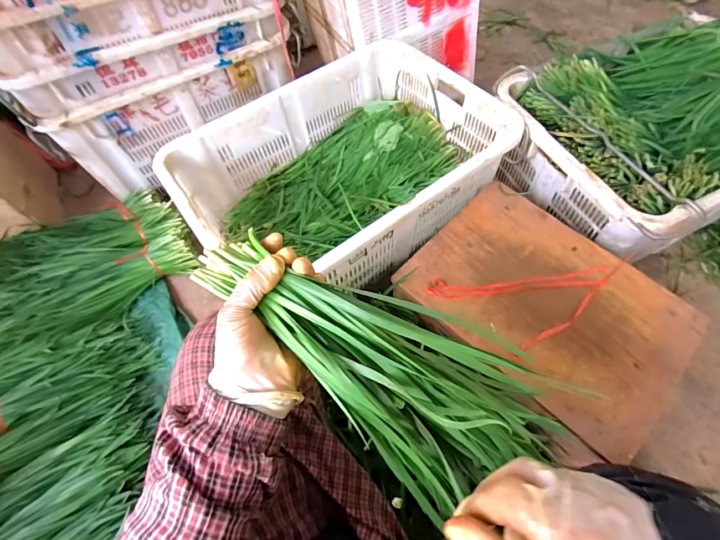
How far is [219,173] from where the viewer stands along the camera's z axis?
35.08 inches

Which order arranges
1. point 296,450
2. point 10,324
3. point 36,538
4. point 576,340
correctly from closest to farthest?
point 296,450
point 576,340
point 36,538
point 10,324

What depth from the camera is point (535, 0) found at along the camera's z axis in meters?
1.576

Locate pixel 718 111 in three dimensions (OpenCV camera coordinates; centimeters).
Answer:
(72.6, -32.2, 73.5)

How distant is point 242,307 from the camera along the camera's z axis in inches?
12.24

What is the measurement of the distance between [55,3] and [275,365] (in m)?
0.840

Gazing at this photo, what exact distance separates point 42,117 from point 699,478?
1.541 meters

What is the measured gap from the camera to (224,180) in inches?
35.95

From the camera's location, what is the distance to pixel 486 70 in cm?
139.7

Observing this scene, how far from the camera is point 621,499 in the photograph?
214mm

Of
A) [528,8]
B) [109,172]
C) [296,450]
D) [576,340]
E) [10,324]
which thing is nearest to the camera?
[296,450]

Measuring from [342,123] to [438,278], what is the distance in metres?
0.553

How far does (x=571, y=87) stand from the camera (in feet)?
2.500

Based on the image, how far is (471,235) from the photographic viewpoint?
0.725 m

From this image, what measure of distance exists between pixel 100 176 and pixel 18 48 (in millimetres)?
341

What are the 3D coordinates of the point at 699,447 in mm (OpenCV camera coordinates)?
(692, 360, 762)

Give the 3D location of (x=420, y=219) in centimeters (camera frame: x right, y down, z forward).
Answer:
(12.5, -10.6, 77.9)

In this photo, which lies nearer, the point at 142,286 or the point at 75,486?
the point at 75,486

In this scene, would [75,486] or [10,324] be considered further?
[10,324]

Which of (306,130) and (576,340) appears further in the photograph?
(306,130)

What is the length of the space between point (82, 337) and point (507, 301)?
94.1 cm

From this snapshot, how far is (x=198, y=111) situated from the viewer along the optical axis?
3.317 feet

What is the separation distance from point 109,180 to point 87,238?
16.7cm
